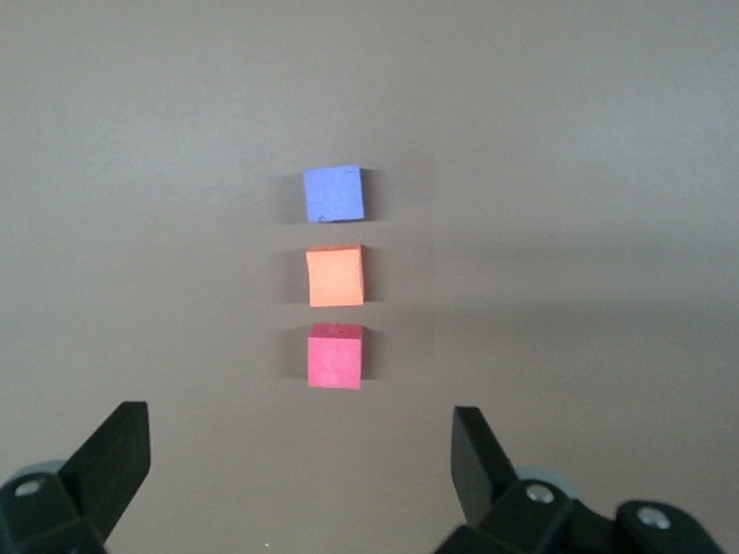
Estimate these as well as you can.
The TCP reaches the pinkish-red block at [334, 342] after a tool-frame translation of 10 mm right, 88 mm down and 412 mm forward.
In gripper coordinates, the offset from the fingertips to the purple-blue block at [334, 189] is 10 mm right, 83 mm up and 410 mm forward.
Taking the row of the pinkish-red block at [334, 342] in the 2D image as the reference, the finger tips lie below it.
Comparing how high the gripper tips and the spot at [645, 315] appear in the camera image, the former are lower.
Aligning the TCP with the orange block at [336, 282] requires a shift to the right.
